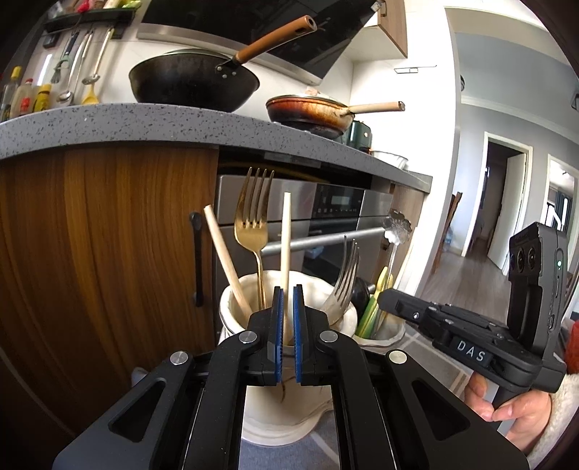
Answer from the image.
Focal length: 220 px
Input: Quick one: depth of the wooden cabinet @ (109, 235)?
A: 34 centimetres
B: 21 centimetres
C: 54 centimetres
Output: B
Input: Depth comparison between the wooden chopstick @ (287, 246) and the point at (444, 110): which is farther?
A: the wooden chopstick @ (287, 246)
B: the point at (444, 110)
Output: B
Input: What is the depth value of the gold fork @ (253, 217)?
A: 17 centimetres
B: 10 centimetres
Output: A
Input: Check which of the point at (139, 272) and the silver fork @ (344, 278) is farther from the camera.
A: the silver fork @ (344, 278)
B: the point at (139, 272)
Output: B
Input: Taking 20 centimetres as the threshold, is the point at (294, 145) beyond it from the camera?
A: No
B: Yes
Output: B
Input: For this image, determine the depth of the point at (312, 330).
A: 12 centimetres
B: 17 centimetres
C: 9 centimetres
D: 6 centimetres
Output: C
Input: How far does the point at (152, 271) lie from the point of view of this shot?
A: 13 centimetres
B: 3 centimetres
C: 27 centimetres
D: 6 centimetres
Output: C
